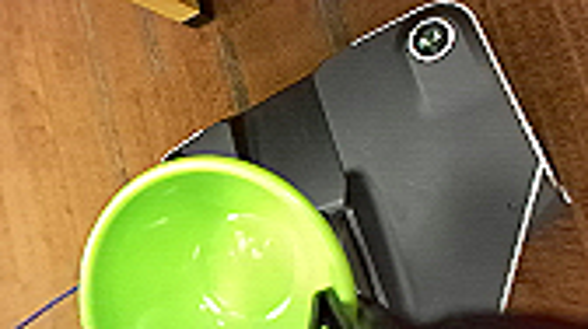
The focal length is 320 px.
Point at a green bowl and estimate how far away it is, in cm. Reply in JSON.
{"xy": [211, 253], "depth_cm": 16.8}
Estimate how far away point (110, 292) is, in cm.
14.9
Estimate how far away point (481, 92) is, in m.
0.409
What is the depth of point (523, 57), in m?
0.592
